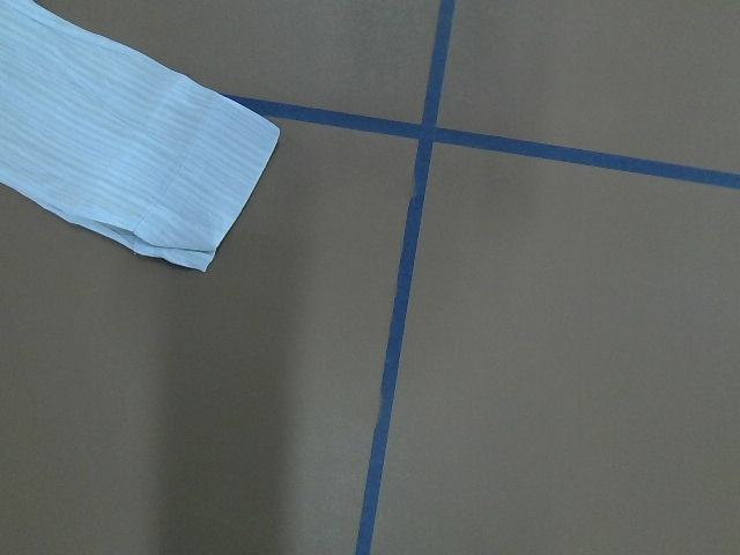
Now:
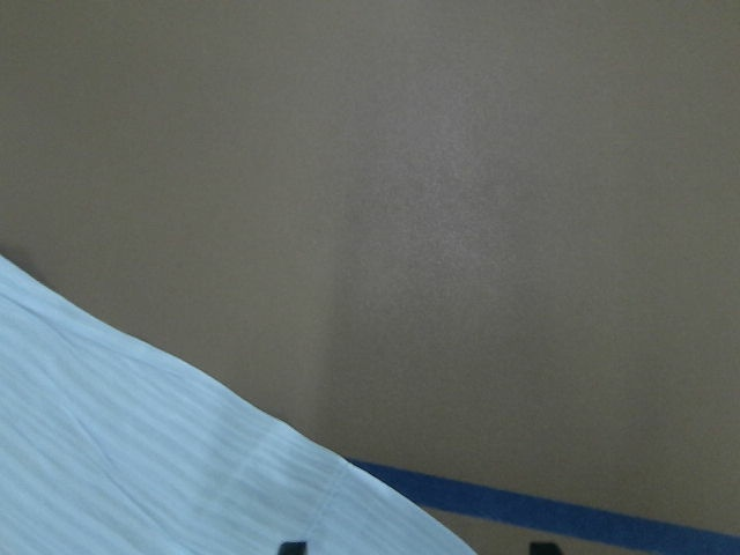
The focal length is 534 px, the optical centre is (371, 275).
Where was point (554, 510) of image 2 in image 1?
[320, 112]
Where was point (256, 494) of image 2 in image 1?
[175, 110]
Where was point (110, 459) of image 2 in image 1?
[99, 98]
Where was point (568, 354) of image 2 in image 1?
[333, 35]
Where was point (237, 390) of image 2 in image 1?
[159, 61]
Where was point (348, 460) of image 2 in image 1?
[220, 93]
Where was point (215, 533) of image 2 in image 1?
[157, 128]
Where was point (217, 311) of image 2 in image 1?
[143, 18]
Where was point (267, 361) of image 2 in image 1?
[173, 45]
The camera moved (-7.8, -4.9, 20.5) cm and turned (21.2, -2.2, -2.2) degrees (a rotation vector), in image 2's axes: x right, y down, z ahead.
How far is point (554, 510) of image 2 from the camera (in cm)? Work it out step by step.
Same point in image 1: (320, 112)
Lens distortion: small
Corrected for the turn = (320, 112) rotated by (-21.2, 2.2, 2.2) degrees = (345, 313)
Disparity in x = 345 − 554 = -209 px
Pixels from centre = 345 − 371 = -26 px
Depth = (focal length × move right − pixels from centre × move ahead) / disparity = (534 × (-7.8) − (-26) × 20.5) / (-209) = (-4165.2 − (-533)) / (-209) = -3632.2 / (-209) = 17.4 cm
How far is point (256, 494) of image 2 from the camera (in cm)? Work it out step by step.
Same point in image 1: (175, 110)
Lens distortion: small
Corrected for the turn = (175, 110) rotated by (-21.2, 2.2, 2.2) degrees = (209, 307)
Disparity in y = 307 − 494 = -187 px
Pixels from centre = 307 − 275 = 32 px
Depth = (focal length × move down − pixels from centre × move ahead) / disparity = (534 × (-4.9) − 32 × 20.5) / (-187) = (-2616.6 − 656) / (-187) = -3272.6 / (-187) = 17.5 cm
